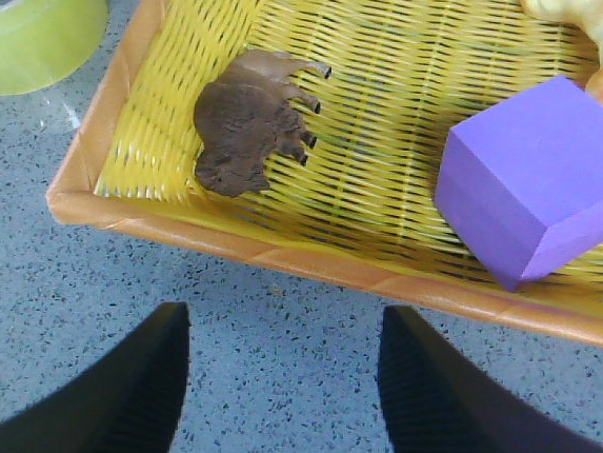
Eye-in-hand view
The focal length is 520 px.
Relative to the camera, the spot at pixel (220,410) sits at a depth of 24.2 centimeters.
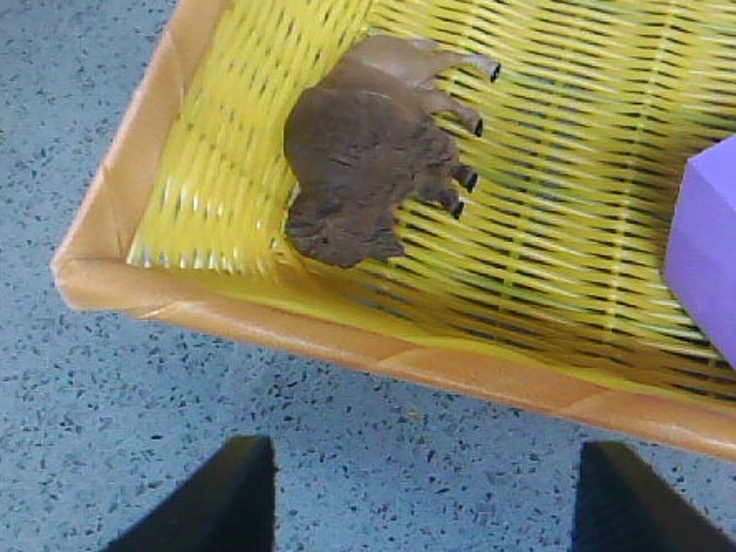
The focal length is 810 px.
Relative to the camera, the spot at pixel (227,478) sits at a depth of 10.3 centimeters.
